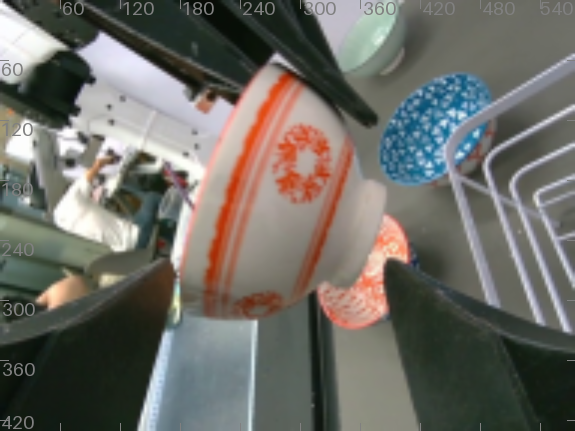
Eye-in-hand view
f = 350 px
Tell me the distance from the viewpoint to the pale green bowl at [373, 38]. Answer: About 53.0 cm
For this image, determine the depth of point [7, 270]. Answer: About 432.4 cm
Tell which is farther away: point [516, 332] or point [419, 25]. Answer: Point [419, 25]
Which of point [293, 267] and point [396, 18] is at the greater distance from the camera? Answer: Point [396, 18]
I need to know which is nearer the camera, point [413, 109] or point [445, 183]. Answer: Point [445, 183]
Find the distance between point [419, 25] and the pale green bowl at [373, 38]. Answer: About 6.6 cm
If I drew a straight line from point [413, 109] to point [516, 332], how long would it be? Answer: About 34.6 cm
